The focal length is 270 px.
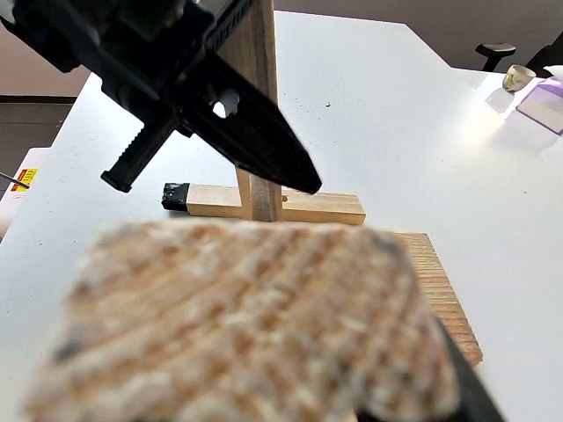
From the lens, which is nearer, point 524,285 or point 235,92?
point 235,92

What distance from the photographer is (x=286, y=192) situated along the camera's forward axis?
12.74 inches

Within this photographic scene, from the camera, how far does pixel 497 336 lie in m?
0.262

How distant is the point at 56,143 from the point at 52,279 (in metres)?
0.204

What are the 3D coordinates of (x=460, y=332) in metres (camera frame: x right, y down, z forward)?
(0.156, 0.089, 0.223)

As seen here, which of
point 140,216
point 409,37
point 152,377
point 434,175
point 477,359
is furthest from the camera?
point 409,37

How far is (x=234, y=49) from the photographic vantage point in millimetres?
135

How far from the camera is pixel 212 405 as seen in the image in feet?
0.300

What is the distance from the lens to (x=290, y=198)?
31.8cm

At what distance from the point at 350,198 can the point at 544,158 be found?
0.410m

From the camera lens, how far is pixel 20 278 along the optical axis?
9.50 inches

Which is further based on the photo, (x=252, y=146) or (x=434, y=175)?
(x=434, y=175)

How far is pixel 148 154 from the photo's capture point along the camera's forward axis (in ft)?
0.430

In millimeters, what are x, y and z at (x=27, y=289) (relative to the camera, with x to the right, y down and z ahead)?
(-220, 57, 237)

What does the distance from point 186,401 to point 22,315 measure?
226mm

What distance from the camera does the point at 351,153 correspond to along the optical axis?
16.06 inches

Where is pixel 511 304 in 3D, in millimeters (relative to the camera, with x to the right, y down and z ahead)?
(253, 84, 284)

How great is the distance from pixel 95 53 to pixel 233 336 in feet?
0.428

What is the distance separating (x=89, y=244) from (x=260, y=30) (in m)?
0.254

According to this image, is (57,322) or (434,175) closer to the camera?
(57,322)

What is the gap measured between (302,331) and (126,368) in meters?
0.071

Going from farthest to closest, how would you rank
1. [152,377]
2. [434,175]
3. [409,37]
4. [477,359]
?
[409,37], [434,175], [477,359], [152,377]

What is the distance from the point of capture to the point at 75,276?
0.249 metres
